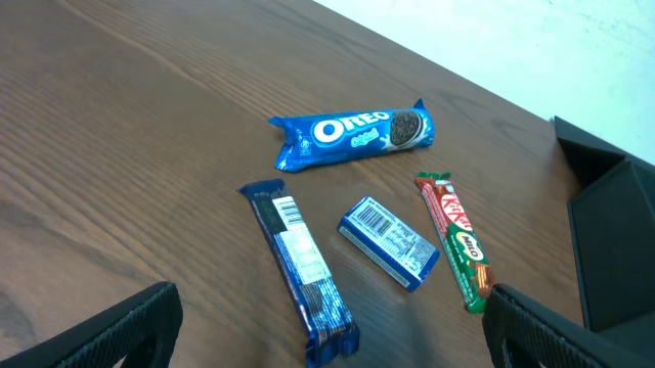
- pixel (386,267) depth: 25.6 cm
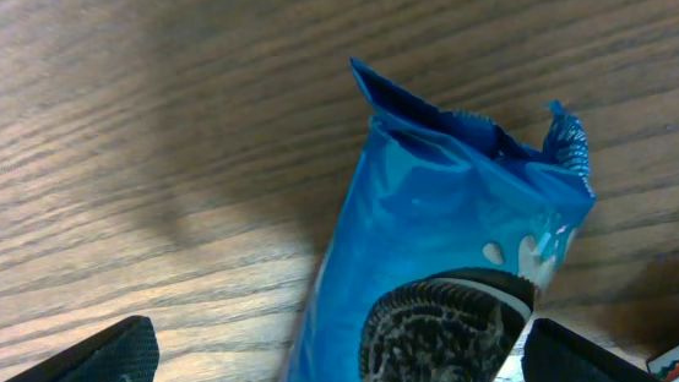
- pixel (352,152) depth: 10.8 cm
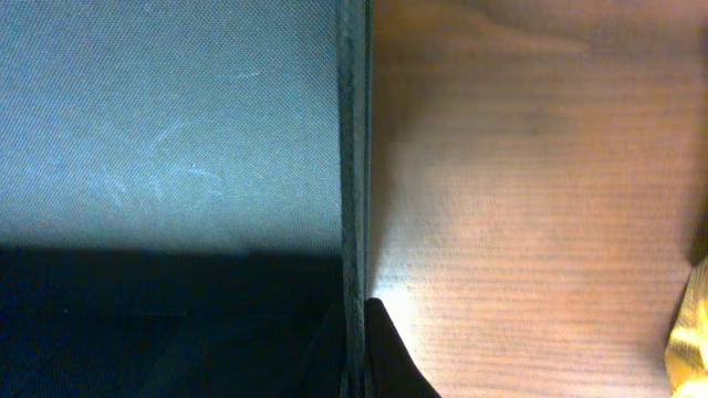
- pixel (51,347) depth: 14.7 cm
